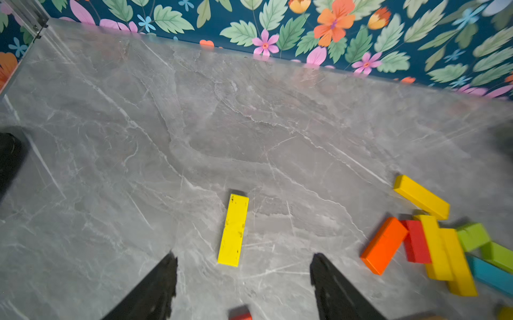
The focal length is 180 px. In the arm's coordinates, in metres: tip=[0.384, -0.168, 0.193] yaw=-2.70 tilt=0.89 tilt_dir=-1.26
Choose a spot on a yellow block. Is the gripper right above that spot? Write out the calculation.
Yellow block: pixel (233, 230)
Where the gripper would land: (229, 252)
Error right in the image ≈ 0.004 m
Error up in the image ≈ 0.026 m
Image right, in the arm's axes = (cos(yaw), sin(yaw)) = (cos(-2.70), sin(-2.70)) = (-0.904, -0.427)
Image up, in the arm's axes = (-sin(yaw), cos(yaw)) = (0.427, -0.904)
Move = error right × image right + error up × image up = 0.004 × (-0.904, -0.427) + 0.026 × (0.427, -0.904) = (0.007, -0.025) m
Target = tip + move = (0.384, -0.168) + (0.007, -0.025) = (0.391, -0.193) m
Distance to move = √(0.007² + (-0.025)²) = 0.026 m
Lined up (within 0.02 m)? 0.026 ≥ 0.02, so no
